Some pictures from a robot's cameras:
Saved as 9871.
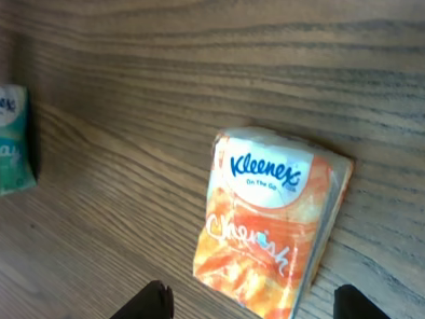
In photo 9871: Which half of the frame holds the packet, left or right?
right
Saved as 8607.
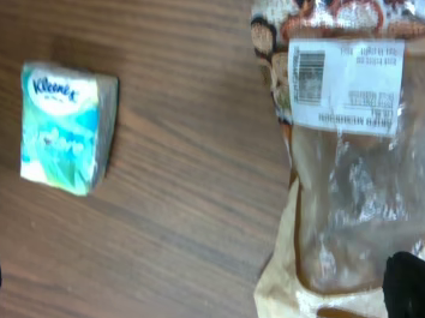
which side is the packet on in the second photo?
left
